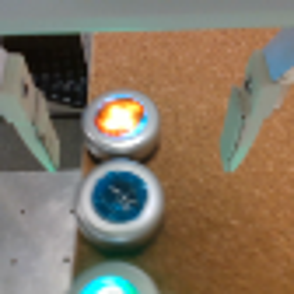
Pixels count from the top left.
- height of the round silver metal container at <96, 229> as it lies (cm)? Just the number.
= 4.1
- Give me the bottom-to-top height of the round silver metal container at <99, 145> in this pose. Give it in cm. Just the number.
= 3.8
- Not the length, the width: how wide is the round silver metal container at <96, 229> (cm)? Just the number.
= 6.1
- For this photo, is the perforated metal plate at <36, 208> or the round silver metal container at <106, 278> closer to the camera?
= round silver metal container
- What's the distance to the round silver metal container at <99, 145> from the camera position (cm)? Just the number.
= 30.3
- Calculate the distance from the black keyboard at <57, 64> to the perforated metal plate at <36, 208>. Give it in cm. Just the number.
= 127.6
